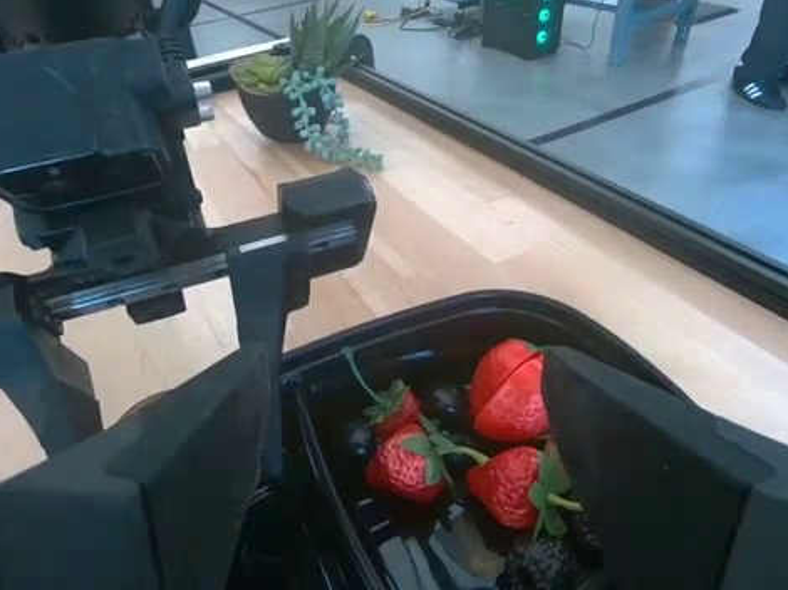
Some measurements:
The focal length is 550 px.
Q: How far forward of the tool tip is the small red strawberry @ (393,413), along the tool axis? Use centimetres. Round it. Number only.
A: 12
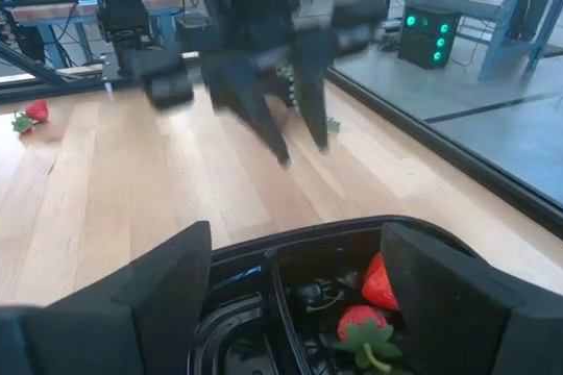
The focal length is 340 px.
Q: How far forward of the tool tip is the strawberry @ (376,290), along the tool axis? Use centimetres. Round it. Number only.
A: 11
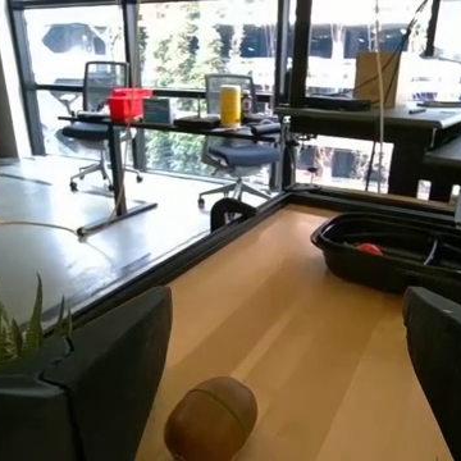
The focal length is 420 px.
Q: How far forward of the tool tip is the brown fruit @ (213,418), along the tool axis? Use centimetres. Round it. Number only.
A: 11
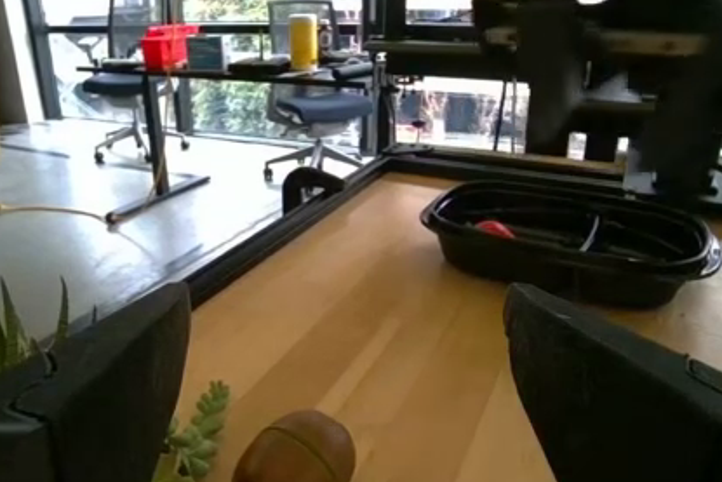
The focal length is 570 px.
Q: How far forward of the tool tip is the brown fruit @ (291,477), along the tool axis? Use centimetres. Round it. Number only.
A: 10
